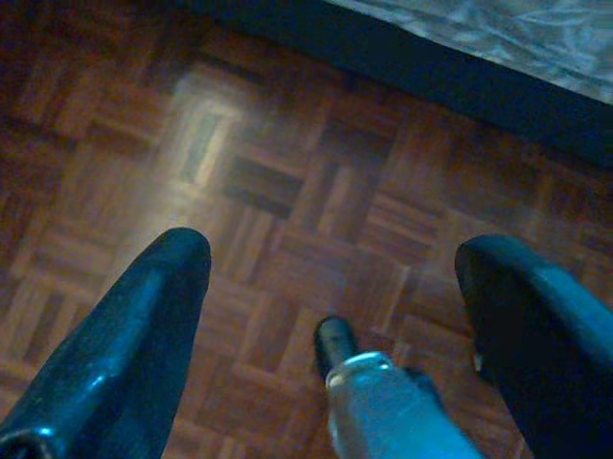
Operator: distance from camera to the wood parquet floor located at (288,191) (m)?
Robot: 0.670
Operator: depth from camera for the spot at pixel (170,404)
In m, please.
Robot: 0.072
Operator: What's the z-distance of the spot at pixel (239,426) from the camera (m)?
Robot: 0.663
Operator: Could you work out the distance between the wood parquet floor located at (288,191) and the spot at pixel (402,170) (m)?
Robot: 0.203
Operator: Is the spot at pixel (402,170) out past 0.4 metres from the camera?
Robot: yes
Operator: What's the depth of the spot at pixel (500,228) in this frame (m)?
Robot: 0.677
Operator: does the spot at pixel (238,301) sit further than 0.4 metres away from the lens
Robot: yes
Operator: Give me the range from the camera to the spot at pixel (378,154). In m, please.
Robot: 0.673
